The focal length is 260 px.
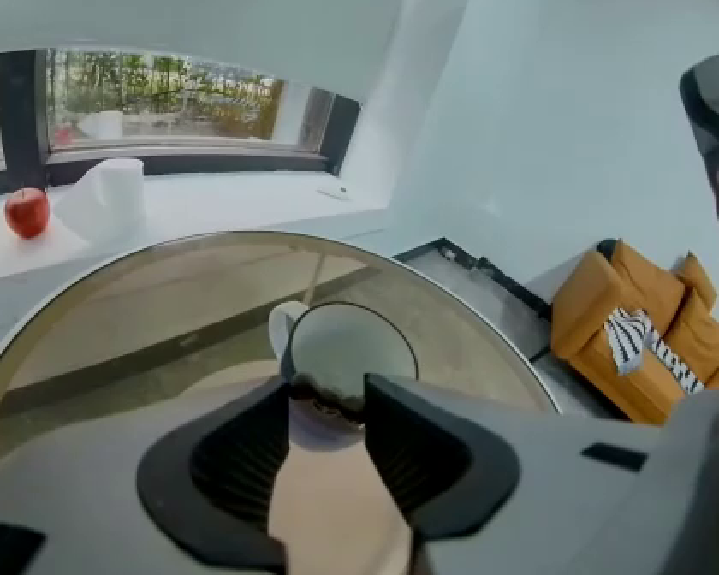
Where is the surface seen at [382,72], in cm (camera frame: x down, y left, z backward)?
(-67.4, -9.1, -65.8)

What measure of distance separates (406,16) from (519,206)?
4.093 ft

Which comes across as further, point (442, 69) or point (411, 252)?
point (411, 252)

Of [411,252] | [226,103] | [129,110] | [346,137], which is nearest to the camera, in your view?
[129,110]

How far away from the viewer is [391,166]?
0.781 meters

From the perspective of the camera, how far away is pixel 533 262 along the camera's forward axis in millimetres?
1494

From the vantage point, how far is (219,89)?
1.938 ft

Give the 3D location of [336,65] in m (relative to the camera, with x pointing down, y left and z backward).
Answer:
(-0.594, 0.048, -0.545)

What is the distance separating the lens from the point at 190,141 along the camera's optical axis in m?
0.593

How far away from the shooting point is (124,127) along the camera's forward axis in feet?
1.499

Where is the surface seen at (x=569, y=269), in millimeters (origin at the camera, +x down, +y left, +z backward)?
(-74, -1280, -1379)

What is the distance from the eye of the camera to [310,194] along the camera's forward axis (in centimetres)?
71.2

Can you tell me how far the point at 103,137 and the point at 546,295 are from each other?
7.277ft

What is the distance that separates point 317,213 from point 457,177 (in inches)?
34.34

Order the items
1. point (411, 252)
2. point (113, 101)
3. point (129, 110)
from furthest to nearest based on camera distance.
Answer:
point (411, 252) → point (129, 110) → point (113, 101)

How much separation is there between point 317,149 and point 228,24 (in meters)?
0.606

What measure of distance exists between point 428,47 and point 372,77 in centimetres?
19.7

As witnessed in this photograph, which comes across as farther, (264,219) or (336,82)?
(336,82)

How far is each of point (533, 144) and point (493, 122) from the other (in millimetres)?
367

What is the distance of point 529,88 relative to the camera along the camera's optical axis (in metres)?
1.108

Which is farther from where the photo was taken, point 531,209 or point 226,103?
point 531,209

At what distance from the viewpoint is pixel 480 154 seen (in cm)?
121.8

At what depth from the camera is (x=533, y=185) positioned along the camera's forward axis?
133.2 cm
